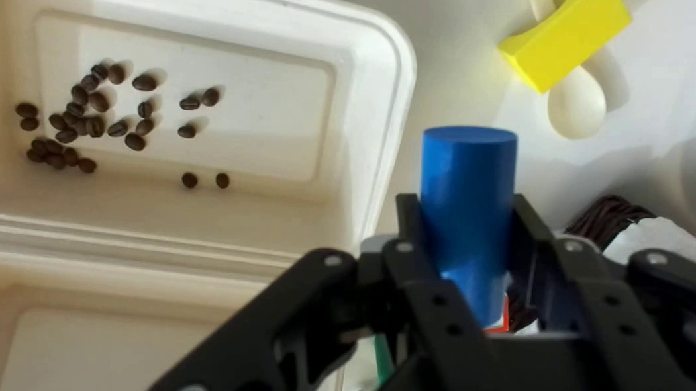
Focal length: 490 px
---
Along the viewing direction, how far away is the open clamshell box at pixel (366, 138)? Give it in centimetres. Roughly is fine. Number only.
28
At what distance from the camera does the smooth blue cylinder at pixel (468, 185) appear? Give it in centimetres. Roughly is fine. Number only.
14
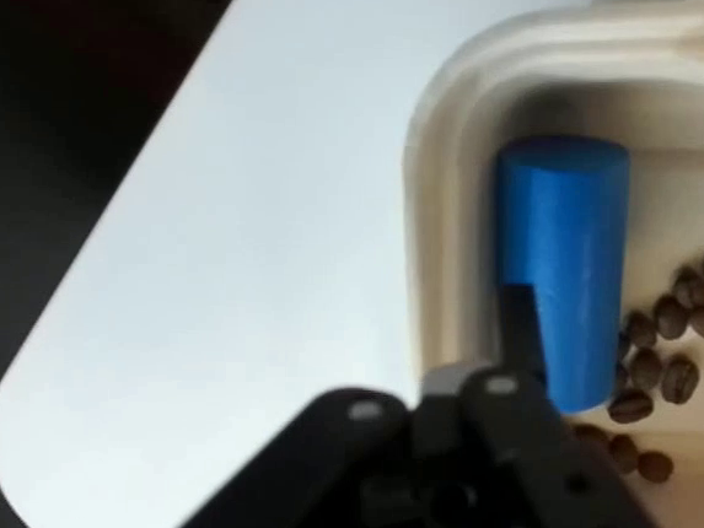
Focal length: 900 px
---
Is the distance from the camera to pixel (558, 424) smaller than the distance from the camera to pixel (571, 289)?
Yes
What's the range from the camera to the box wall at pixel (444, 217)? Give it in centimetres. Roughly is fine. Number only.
18
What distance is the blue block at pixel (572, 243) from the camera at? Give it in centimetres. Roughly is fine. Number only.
19
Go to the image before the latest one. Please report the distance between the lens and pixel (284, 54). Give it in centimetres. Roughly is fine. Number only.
28
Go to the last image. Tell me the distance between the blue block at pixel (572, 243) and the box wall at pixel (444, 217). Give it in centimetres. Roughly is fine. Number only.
3
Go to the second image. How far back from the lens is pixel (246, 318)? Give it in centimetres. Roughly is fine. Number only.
25
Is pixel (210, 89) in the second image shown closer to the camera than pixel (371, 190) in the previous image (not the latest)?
Yes
